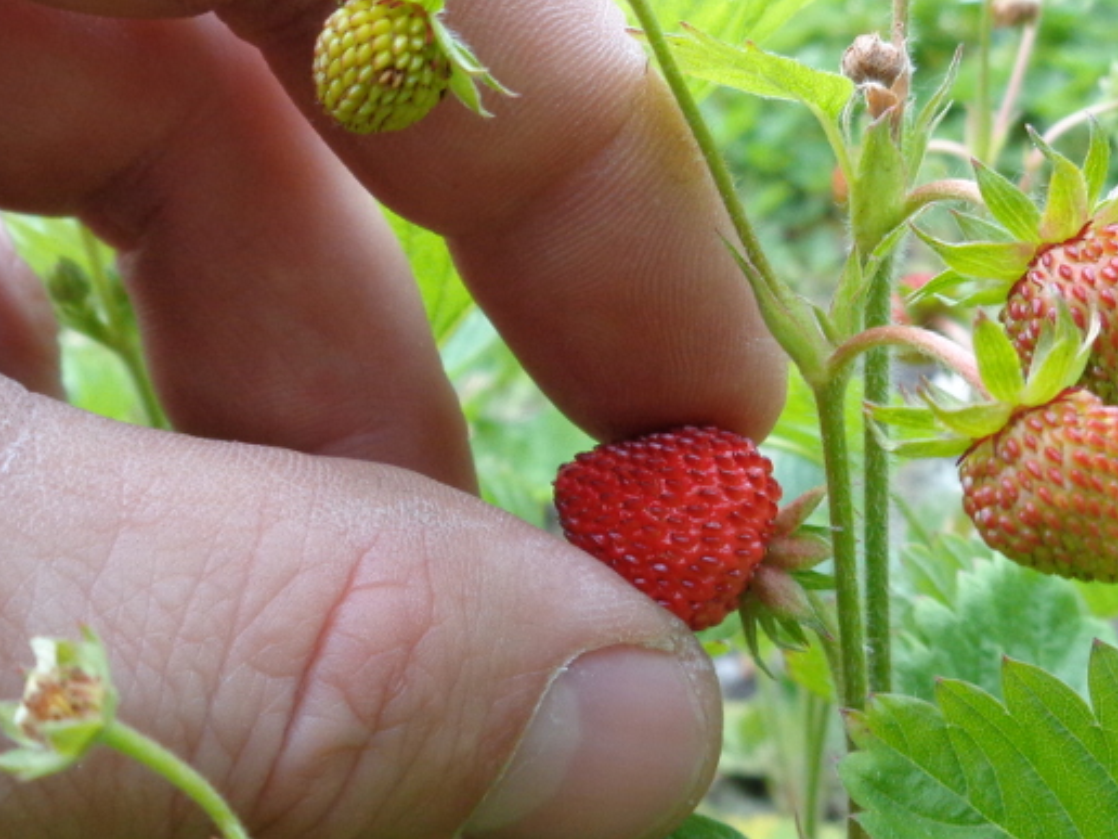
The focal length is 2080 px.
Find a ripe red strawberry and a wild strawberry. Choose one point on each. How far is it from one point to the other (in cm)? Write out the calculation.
Ripe red strawberry: at (674, 517), depth ~ 15.5 cm
Wild strawberry: at (1084, 280), depth ~ 13.6 cm
Difference in the image plane ~ 3.1 cm
Depth difference = 15.5 - 13.6 = 1.9 cm
Distance = sqrt(difference in the image plane**2 + depth difference**2) = sqrt(3.1**2 + 1.9**2) = 3.6 cm
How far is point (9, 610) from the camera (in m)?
0.14
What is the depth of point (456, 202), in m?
0.18
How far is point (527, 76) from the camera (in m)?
0.17
